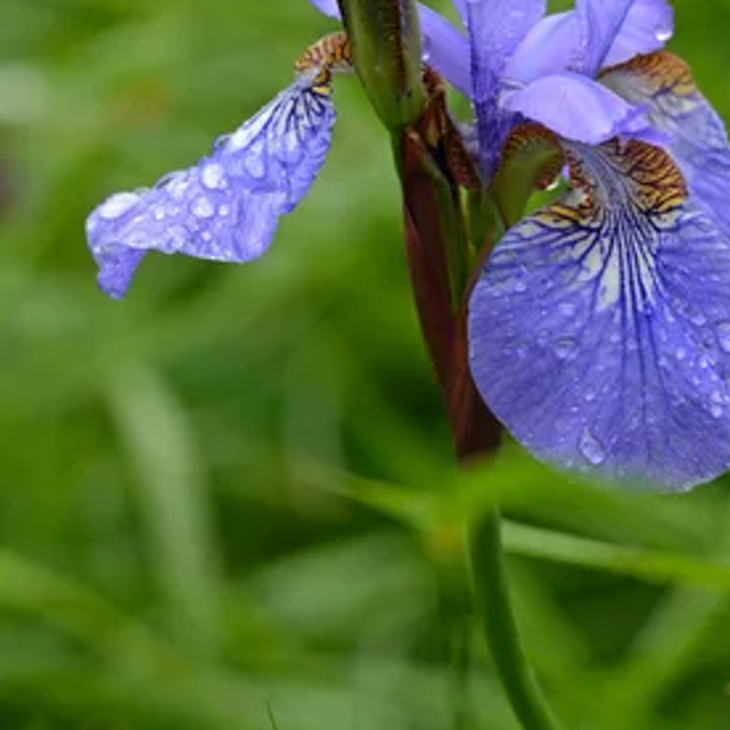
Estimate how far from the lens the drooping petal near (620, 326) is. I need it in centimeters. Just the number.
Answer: 28.1
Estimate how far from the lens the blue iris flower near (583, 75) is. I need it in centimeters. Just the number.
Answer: 30.4
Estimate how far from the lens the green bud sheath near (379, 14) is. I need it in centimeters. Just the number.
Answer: 28.4
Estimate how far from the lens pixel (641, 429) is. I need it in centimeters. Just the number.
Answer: 27.6
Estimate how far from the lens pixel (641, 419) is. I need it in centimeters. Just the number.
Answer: 27.6
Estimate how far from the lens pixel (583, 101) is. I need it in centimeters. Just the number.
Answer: 28.9
